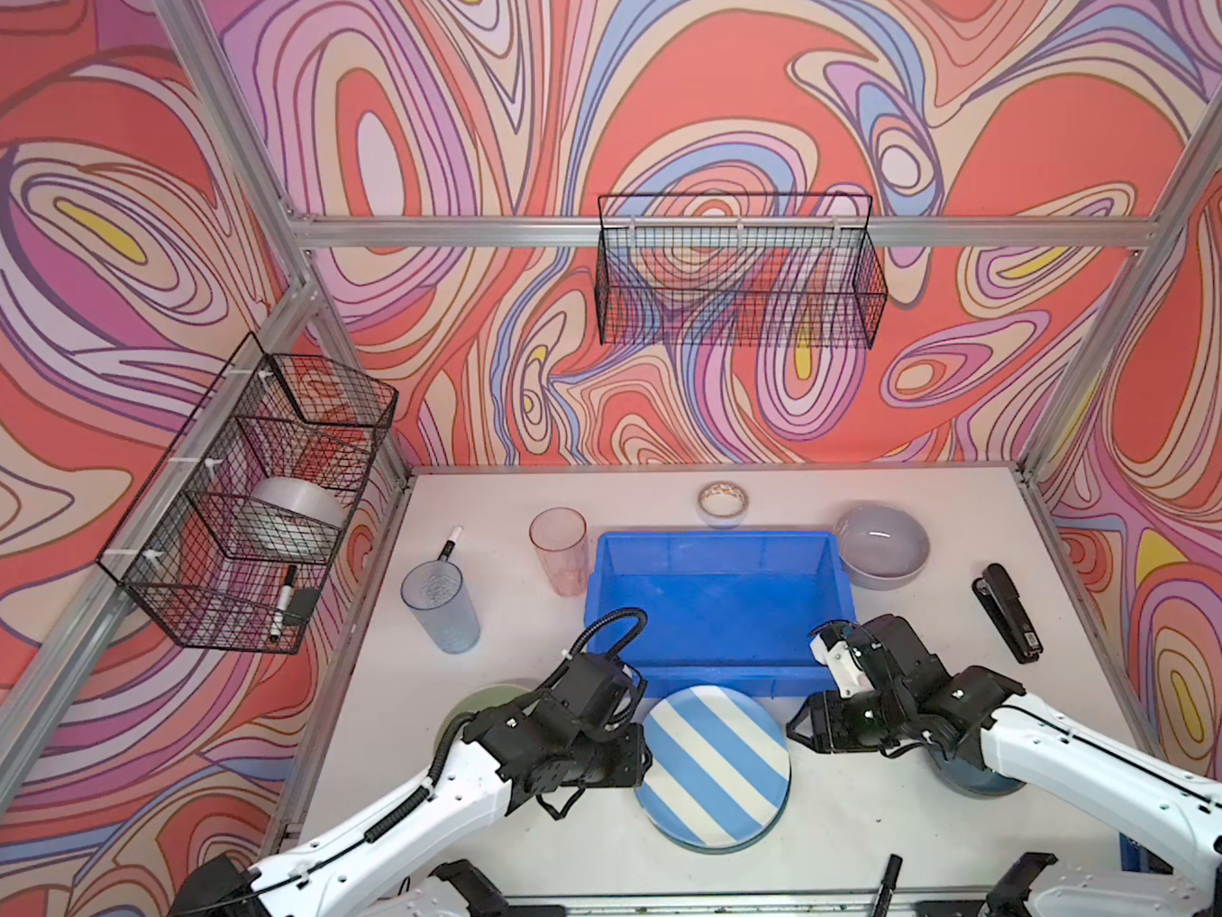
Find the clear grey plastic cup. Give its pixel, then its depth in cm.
(434, 592), 97.9 cm
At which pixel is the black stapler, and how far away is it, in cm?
(996, 590), 101.1 cm
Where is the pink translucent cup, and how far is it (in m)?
(559, 535), 0.970 m
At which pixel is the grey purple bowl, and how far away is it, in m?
(889, 545), 1.100 m
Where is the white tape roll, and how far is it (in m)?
(295, 518), 0.711 m
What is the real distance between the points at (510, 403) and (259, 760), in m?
0.658
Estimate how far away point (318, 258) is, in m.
0.961
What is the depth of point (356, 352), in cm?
106.7
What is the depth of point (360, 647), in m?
0.996
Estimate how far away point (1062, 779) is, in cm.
52.2
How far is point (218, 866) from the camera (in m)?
0.427
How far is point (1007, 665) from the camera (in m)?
0.993
